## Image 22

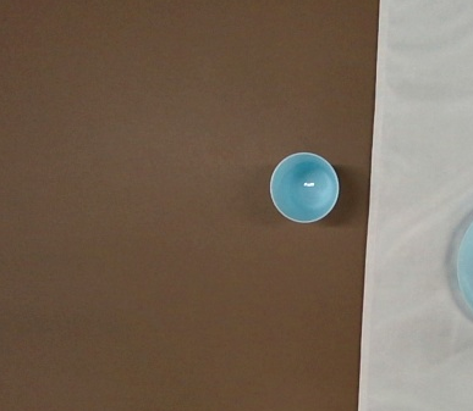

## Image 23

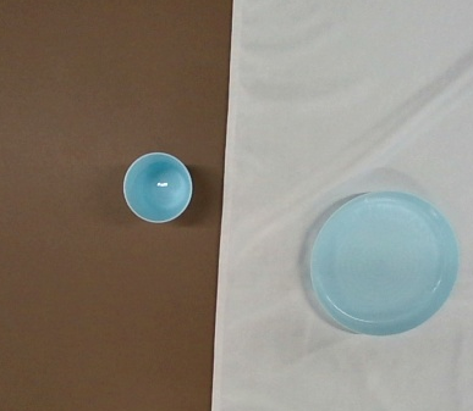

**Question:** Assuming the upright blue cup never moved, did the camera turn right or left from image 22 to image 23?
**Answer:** right

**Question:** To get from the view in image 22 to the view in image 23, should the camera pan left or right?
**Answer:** right

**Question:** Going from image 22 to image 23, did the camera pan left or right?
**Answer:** right

